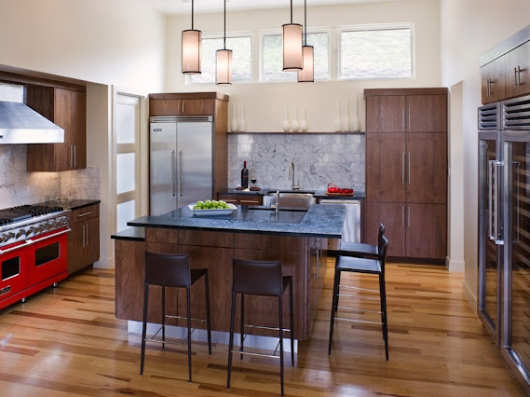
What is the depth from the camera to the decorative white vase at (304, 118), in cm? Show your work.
Edge pixels: (304, 106), (304, 132)
Physical size across the view ≈ 37.2 cm
Size in pixels = 132 - 106 = 26 px
Focal length ≈ 530 px
Depth = focal length * physical size / size in pixels = 530 * 37.2 / 26 = 758.3 cm
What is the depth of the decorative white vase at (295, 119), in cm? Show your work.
Edge pixels: (296, 106), (295, 132)
Physical size across the view ≈ 36.6 cm
Size in pixels = sqrt((296 - 295)^2 + (132 - 106)^2) = 26 px
Depth = focal length * physical size / size in pixels = 530 * 36.6 / 26 = 746.1 cm
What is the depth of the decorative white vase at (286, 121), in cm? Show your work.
Edge pixels: (287, 107), (285, 132)
Physical size across the view ≈ 36.3 cm
Size in pixels = sqrt((287 - 285)^2 + (132 - 107)^2) = 25 px
Depth = focal length * physical size / size in pixels = 530 * 36.3 / 25 = 769.6 cm
